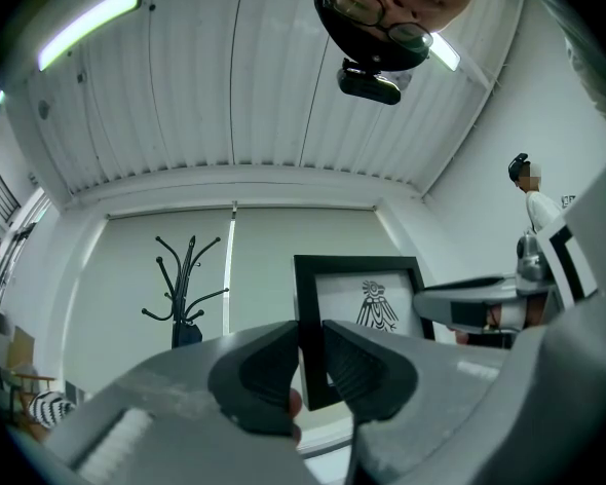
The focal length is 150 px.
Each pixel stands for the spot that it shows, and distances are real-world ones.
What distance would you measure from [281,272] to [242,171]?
112.0 centimetres

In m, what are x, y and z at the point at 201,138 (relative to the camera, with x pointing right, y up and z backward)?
(-0.974, 1.001, -1.169)

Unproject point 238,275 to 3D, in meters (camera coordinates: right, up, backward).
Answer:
(-0.482, -0.252, -1.104)

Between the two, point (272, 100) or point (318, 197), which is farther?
point (318, 197)

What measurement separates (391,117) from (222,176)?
6.203ft

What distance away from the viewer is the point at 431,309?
0.127 m

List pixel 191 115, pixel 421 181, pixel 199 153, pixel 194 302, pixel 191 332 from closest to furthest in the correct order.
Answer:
1. pixel 191 332
2. pixel 194 302
3. pixel 191 115
4. pixel 199 153
5. pixel 421 181

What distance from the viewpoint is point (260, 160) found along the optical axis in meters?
1.514

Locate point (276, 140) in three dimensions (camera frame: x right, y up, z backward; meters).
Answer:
(-0.261, 1.014, -1.361)

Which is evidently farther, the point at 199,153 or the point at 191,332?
the point at 199,153

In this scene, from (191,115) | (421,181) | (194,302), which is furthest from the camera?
(421,181)

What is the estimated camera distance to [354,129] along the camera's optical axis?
4.466ft

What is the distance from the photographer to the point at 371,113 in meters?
1.220

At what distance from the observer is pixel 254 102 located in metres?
1.028

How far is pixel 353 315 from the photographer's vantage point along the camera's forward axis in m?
0.120

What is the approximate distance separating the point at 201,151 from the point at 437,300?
1905 millimetres

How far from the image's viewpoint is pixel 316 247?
139.3cm

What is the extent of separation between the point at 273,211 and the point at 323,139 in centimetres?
91.6

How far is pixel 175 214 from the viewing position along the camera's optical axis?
133.9 cm

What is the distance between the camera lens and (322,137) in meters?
1.399

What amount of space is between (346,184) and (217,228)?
1.455 m

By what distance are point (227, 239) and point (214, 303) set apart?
0.554m

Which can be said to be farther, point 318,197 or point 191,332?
point 318,197
